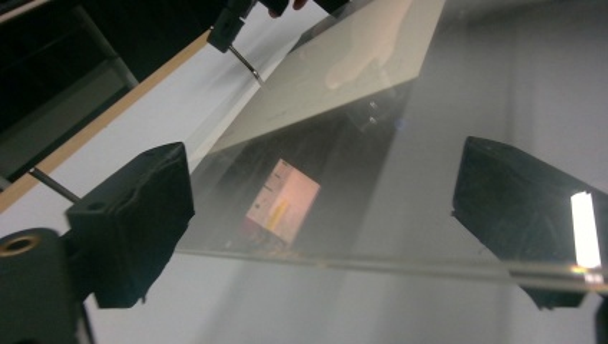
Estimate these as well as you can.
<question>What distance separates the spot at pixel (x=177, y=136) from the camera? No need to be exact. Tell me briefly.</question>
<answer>Somewhere near 320 millimeters.</answer>
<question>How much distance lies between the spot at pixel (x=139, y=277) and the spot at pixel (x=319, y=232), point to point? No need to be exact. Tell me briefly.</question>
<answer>Approximately 127 millimeters.</answer>
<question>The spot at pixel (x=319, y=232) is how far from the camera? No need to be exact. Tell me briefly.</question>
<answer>Its depth is about 190 millimeters.</answer>
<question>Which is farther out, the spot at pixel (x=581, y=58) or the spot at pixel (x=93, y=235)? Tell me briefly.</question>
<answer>The farther one is the spot at pixel (x=581, y=58).</answer>
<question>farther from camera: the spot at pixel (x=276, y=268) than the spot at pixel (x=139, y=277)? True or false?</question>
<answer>True.</answer>
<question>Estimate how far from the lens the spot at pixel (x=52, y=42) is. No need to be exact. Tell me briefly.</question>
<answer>I'd say 1530 millimeters.</answer>
